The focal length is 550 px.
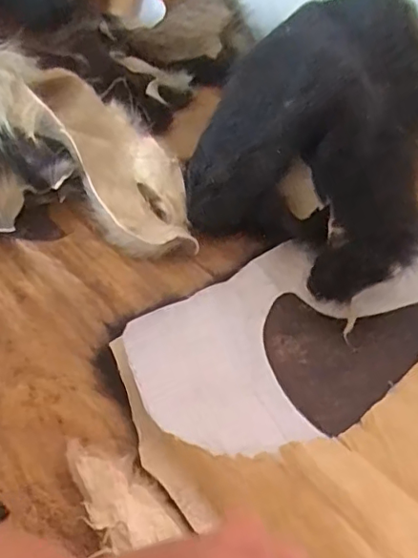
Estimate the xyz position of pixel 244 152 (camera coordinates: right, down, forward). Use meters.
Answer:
(0.028, -0.100, 0.436)

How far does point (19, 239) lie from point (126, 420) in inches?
7.72

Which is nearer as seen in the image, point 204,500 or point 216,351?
point 204,500

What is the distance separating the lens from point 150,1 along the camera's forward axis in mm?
618

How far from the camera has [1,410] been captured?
0.355m

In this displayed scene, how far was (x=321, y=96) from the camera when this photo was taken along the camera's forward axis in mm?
394

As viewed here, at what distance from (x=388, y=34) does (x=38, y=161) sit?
1.037ft

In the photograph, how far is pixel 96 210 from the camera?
0.462 m

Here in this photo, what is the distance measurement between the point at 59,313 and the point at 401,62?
0.346 metres

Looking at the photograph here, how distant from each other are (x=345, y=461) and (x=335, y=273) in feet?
0.459

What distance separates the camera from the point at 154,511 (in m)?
0.309

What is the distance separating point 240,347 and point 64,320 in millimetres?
131

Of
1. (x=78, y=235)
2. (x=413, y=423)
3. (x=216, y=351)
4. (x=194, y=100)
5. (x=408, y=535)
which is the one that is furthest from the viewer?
(x=194, y=100)

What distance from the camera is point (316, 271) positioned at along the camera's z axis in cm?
41.5

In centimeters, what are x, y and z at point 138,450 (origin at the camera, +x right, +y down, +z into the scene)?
(-4.2, 10.3, 33.2)

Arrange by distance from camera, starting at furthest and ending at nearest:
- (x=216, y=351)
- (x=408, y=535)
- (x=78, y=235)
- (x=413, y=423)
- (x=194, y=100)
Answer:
(x=194, y=100) → (x=78, y=235) → (x=216, y=351) → (x=413, y=423) → (x=408, y=535)

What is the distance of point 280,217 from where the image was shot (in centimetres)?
44.2

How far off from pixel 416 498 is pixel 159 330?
0.181 meters

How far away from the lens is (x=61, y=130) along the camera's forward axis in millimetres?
446

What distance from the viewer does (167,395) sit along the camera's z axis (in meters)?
0.343

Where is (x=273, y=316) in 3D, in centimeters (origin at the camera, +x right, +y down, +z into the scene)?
(4.7, 2.7, 40.6)

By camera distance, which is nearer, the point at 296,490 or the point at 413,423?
the point at 296,490

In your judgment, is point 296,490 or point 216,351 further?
point 216,351
